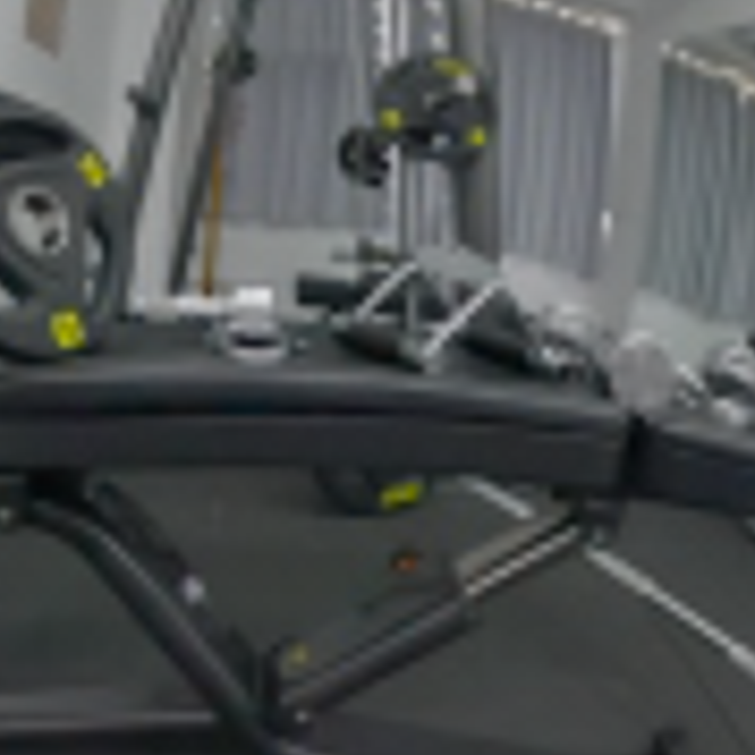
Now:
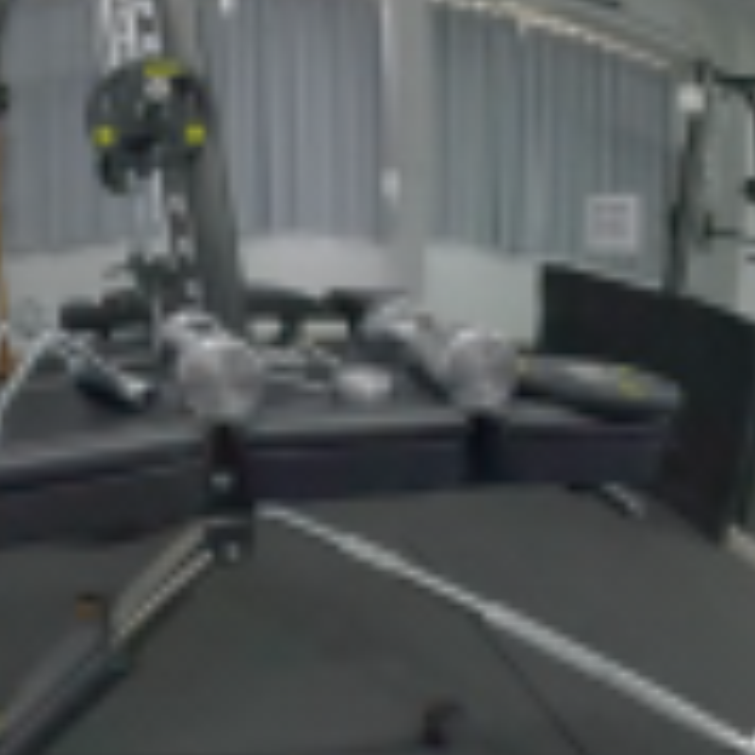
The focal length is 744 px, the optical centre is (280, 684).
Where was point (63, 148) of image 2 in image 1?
[293, 127]
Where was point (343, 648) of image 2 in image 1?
[571, 661]
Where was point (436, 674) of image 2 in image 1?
[656, 702]
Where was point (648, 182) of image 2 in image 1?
out of view
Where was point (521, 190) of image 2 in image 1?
[725, 256]
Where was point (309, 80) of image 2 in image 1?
[540, 108]
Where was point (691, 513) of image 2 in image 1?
out of view
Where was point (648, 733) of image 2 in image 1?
out of view
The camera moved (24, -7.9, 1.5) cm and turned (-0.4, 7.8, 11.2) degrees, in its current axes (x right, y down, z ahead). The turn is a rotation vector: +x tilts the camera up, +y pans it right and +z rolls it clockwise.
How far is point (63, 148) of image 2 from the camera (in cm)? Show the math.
In image 1: (293, 127)
Lens distortion: too large to triangulate
Depth ≈ 321.0 cm
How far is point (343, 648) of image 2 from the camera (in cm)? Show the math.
In image 1: (571, 661)
Lens distortion: too large to triangulate
Depth ≈ 143.7 cm
